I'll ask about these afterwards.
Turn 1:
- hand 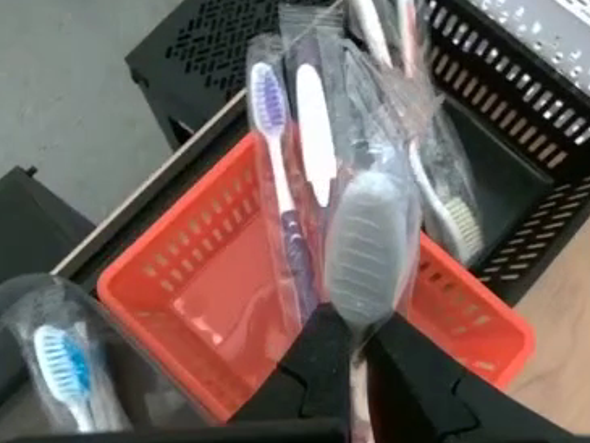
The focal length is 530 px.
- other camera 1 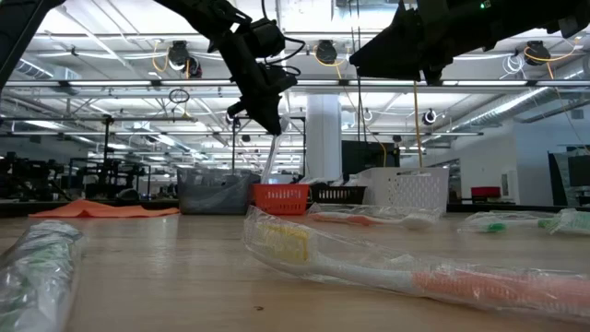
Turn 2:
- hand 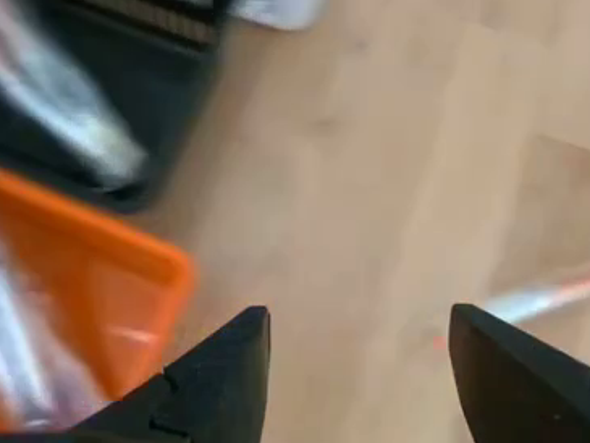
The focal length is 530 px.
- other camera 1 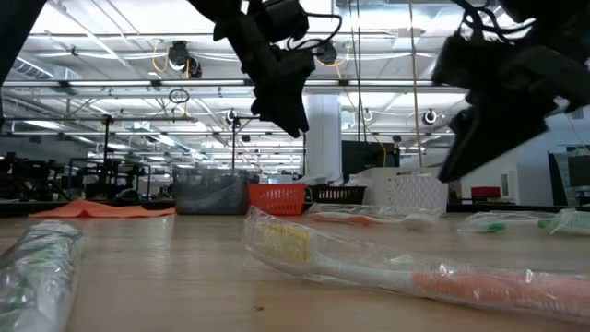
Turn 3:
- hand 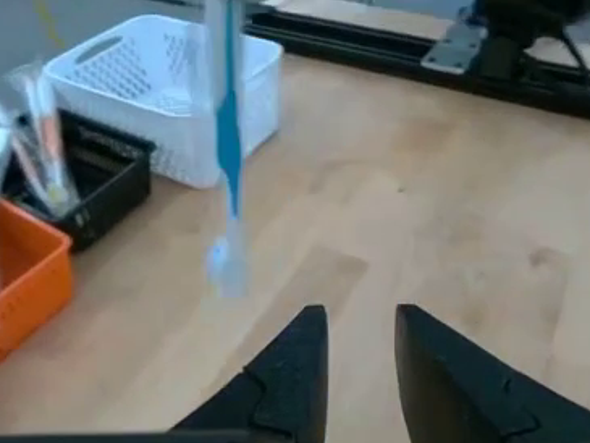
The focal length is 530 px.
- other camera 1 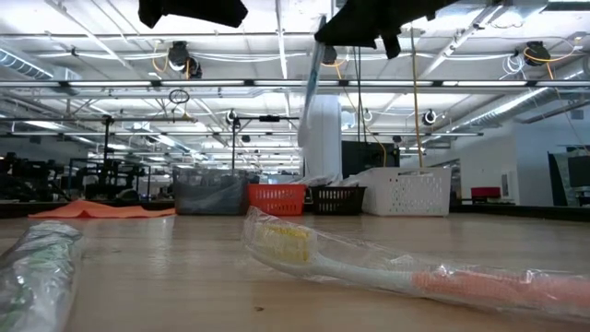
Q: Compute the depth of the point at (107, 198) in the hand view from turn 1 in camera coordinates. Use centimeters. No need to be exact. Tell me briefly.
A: Roughly 116 cm from the viewpoint.
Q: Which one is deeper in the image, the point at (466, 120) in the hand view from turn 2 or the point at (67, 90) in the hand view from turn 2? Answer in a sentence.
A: The point at (466, 120) in the hand view from turn 2 lies farther out.
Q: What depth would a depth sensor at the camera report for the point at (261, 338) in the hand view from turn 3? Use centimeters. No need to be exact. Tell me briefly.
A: About 36 cm.
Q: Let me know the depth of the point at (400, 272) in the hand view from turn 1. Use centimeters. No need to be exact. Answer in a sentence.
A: It's 9 cm away.
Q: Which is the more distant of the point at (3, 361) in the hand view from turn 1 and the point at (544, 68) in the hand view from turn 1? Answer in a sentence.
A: I think the point at (544, 68) in the hand view from turn 1.
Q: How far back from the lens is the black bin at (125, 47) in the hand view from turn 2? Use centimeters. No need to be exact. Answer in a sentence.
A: That's 27 cm.
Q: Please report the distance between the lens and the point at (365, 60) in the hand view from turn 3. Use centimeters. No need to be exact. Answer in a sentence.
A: I'd estimate 63 cm.
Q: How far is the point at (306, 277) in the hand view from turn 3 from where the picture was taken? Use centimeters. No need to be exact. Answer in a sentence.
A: Its depth is about 40 cm.
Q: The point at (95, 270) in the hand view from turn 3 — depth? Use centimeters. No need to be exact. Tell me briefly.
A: Looks like 42 cm.
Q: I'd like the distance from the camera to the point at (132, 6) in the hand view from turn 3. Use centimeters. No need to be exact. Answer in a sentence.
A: The camera is 309 cm from the point at (132, 6) in the hand view from turn 3.
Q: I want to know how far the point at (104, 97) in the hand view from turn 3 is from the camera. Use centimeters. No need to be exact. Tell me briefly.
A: About 45 cm.
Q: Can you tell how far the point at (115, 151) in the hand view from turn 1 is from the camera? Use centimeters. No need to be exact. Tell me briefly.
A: About 119 cm from the camera.
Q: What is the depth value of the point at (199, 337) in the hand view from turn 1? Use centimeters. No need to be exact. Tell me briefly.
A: Maybe 26 cm.
